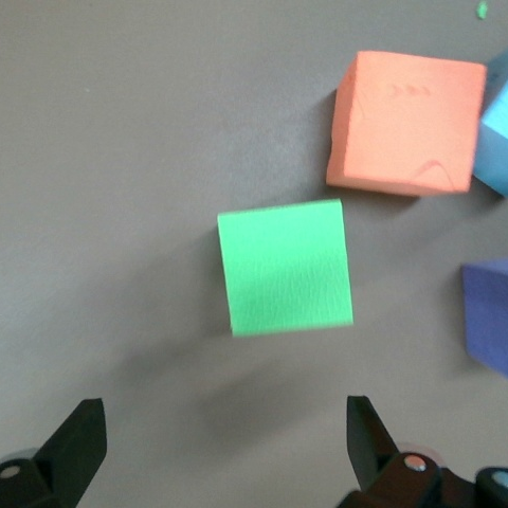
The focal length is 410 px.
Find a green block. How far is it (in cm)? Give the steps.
Location: (285, 253)
Endpoints: (279, 207), (292, 329)
Apparent size = √((292 − 279)² + (329 − 207)²) = 123 px
Physical size ≈ 6.0 cm
Distance from the camera = focal length × physical size / apparent size = 410 × 6.0 / 123 = 20.0 cm
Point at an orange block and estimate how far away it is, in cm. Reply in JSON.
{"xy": [406, 108], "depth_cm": 19.7}
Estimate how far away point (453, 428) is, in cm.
26.7
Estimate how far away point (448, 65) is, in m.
0.20
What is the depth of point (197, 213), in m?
0.26
